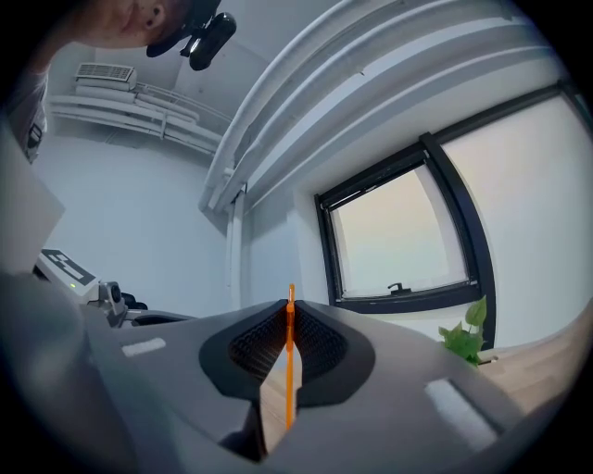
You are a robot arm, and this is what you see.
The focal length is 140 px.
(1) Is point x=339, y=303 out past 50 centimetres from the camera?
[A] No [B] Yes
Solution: B
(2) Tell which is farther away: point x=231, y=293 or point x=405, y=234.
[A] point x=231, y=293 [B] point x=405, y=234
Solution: A
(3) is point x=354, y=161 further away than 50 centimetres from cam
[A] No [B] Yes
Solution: B
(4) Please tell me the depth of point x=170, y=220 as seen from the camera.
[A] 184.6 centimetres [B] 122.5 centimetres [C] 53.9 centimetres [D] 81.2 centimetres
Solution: B
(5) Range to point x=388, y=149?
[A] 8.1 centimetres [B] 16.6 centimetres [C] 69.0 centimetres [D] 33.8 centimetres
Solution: C
